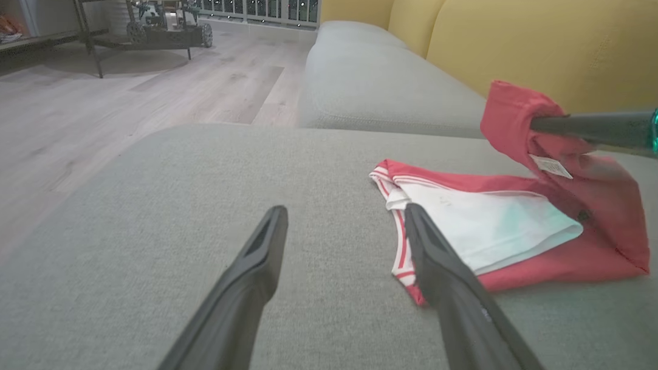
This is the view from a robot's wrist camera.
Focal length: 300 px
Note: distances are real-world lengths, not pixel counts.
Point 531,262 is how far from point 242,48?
2.98 m.
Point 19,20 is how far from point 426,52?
2.42 m.
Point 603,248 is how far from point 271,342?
0.31 m.
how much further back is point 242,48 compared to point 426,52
1.16 m.
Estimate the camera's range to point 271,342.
0.20 m.
